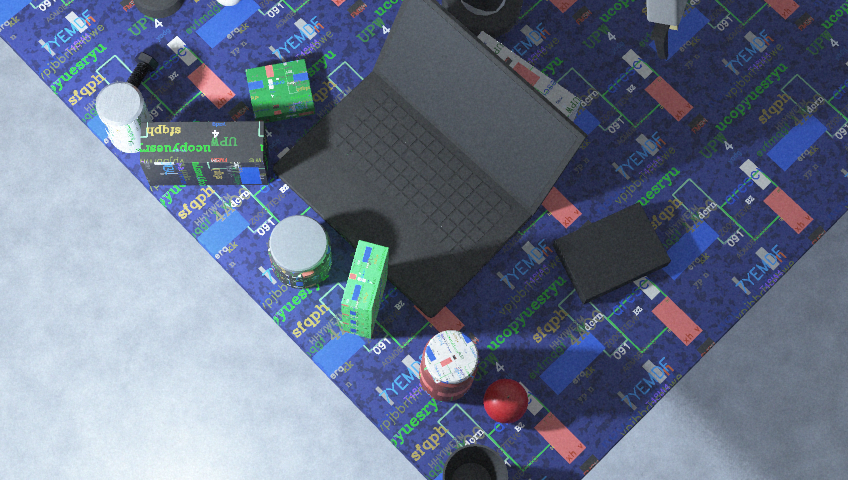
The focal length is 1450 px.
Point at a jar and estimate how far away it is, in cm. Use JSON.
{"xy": [448, 365], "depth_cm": 191.8}
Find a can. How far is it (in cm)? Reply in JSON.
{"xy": [122, 115], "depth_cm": 201.4}
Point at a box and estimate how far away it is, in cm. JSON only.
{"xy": [204, 153], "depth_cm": 202.5}
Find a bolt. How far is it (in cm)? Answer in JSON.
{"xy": [142, 68], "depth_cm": 214.0}
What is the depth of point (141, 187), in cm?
309.2
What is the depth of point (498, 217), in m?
2.110
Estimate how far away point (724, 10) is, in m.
2.230
